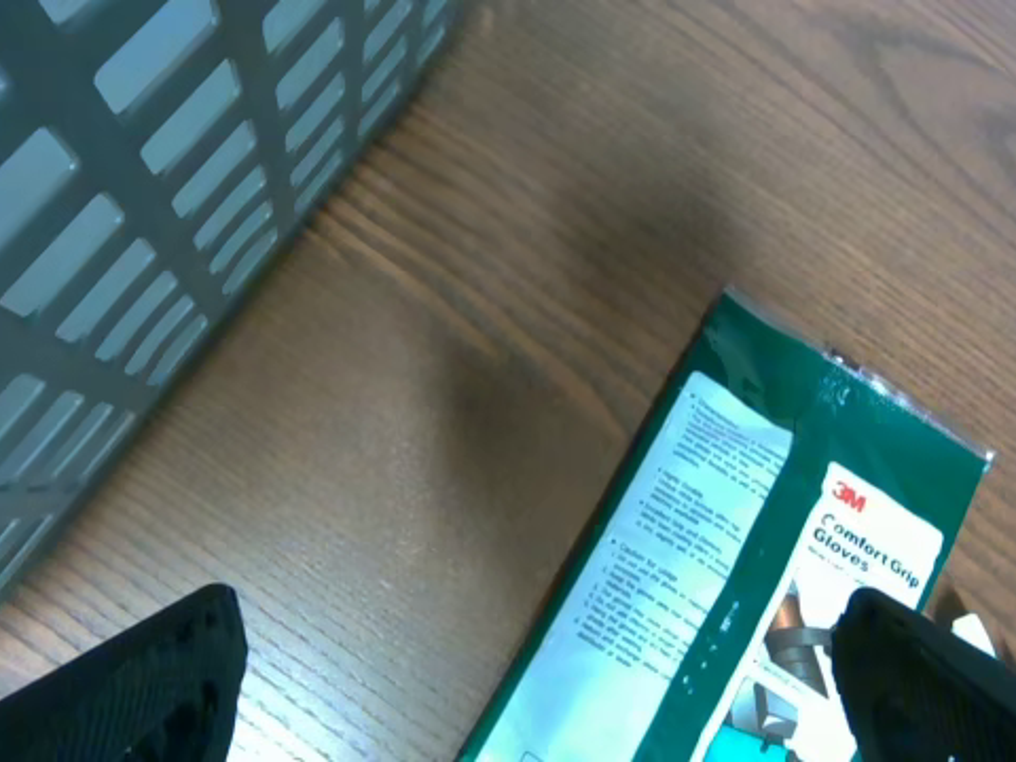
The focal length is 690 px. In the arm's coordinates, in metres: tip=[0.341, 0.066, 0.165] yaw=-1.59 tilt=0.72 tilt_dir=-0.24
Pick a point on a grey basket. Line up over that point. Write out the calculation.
Grey basket: pixel (104, 140)
Spot straight below the gripper: (443, 581)
Gap right in the picture: about -0.072 m
Gap up in the picture: about 0.078 m
Picture right, in the arm's axes = (cos(yaw), sin(yaw)) = (cos(-1.59), sin(-1.59)) = (-0.019, -1.000)
Picture up, in the arm's axes = (-sin(yaw), cos(yaw)) = (1.000, -0.019)
Move = gap right * picture right + gap up * picture up = -0.072 * (-0.019, -1.000) + 0.078 * (1.000, -0.019) = (0.079, 0.071) m
New position = tip + move = (0.341, 0.066) + (0.079, 0.071) = (0.420, 0.137) m
Length of the move = sqrt(0.079^2 + 0.071^2) = 0.106 m
Lined up before moving (within 0.02 m)? 0.106 >= 0.02, so no
